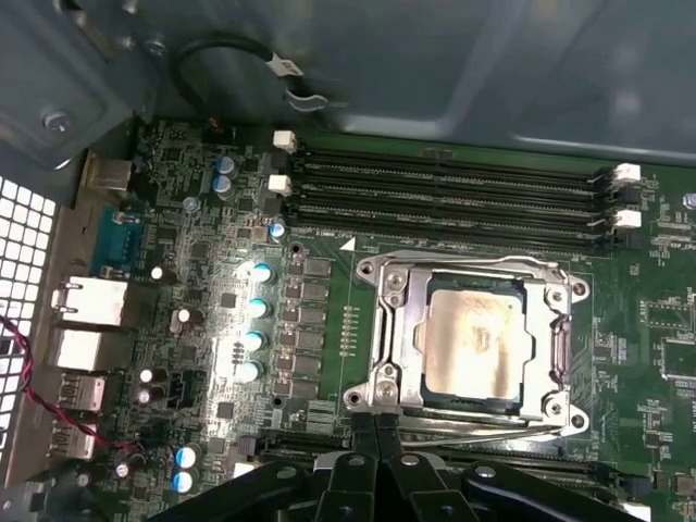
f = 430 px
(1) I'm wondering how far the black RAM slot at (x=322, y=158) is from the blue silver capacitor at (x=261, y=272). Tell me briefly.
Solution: Looks like 5.8 cm.
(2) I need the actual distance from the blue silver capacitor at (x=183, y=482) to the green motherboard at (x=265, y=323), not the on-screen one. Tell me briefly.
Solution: My estimate is 6.9 cm.
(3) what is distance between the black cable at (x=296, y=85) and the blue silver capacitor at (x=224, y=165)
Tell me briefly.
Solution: Around 4.7 cm.
